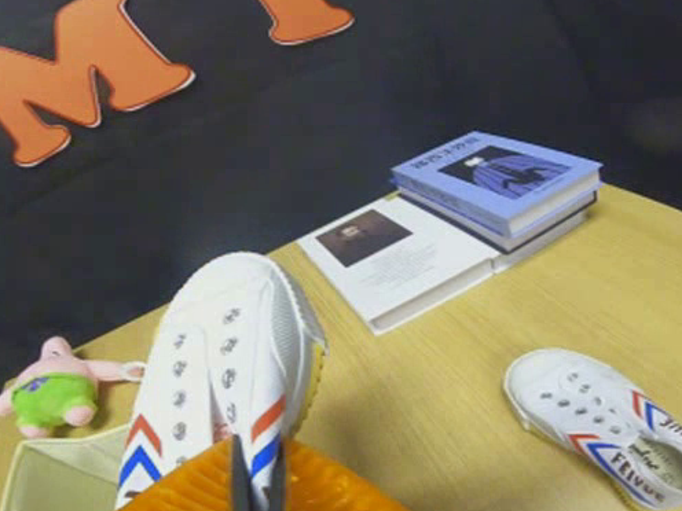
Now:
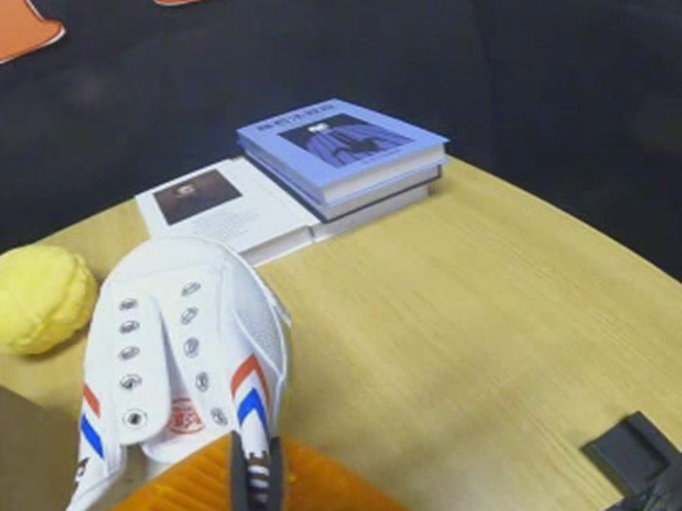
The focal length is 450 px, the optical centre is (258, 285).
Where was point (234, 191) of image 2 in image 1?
[402, 229]
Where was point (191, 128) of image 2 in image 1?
[339, 169]
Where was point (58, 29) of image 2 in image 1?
[187, 73]
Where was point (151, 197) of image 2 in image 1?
[315, 240]
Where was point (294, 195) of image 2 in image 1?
[467, 230]
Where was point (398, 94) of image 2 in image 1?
[519, 120]
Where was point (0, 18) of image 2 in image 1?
[125, 62]
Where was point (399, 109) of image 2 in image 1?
[523, 135]
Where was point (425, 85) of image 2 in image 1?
[542, 109]
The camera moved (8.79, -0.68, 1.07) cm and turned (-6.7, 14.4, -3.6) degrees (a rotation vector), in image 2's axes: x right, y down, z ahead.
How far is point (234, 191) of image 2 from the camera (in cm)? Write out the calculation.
Match in image 1: (402, 229)
Lens distortion: too large to triangulate
Estimated depth ≈ 60.0 cm
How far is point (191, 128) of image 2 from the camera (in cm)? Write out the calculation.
Match in image 1: (339, 169)
Lens distortion: too large to triangulate
Estimated depth ≈ 80.7 cm
